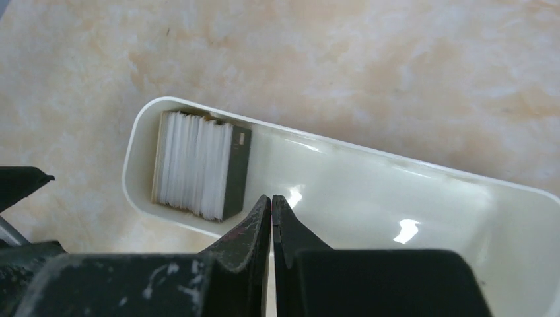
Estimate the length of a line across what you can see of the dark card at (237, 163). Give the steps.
Real size ≈ 8.7 cm
Endpoints: (231, 216), (242, 127)
Size in the image = √((242 - 231)² + (216 - 127)²) = 90 px
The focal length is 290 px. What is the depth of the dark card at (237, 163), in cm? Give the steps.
Distance from the camera = focal length × real size / size in the image = 290 × 8.7 / 90 = 28.0 cm
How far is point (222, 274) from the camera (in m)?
0.035
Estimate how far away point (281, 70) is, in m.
0.299
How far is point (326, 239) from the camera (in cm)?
29.2
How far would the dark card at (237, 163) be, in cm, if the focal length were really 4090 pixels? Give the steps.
Distance from the camera = focal length × real size / size in the image = 4090 × 8.7 / 90 = 395.4 cm
